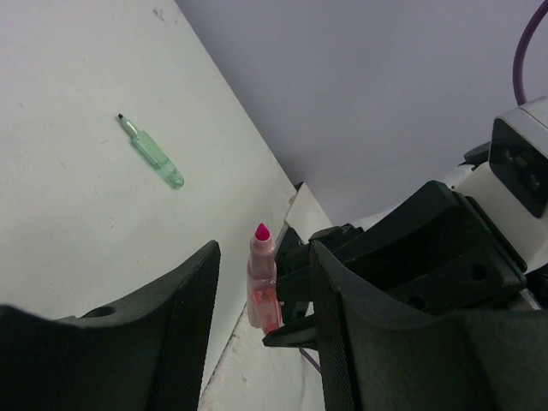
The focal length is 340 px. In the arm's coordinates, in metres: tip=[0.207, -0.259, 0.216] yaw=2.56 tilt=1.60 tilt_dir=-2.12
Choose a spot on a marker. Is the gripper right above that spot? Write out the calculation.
Marker: pixel (264, 278)
Going straight down, the gripper lands at: (31, 366)
Error right in the image ≈ 0.022 m
Error up in the image ≈ 0.008 m
Image right, in the arm's axes = (cos(yaw), sin(yaw)) = (cos(2.56), sin(2.56)) = (-0.836, 0.549)
Image up, in the arm's axes = (-sin(yaw), cos(yaw)) = (-0.549, -0.836)
Move = error right × image right + error up × image up = 0.022 × (-0.836, 0.549) + 0.008 × (-0.549, -0.836) = (-0.023, 0.005) m
Target = tip + move = (0.207, -0.259) + (-0.023, 0.005) = (0.184, -0.254) m
Distance to move = √((-0.023)² + 0.005²) = 0.024 m
Lined up (within 0.02 m)? 0.024 ≥ 0.02, so no
